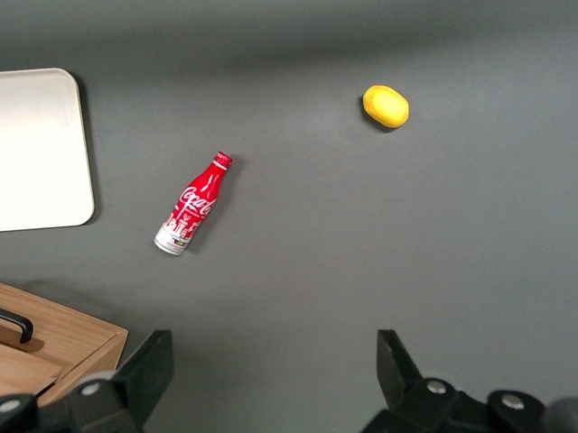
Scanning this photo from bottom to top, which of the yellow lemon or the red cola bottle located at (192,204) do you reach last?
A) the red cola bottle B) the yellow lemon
B
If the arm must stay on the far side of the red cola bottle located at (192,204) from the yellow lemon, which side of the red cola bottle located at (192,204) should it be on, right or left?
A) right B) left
B
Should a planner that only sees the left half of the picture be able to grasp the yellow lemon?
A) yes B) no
B
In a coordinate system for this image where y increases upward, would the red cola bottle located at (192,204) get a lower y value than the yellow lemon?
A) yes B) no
A
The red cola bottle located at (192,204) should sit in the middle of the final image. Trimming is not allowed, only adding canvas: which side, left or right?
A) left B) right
A
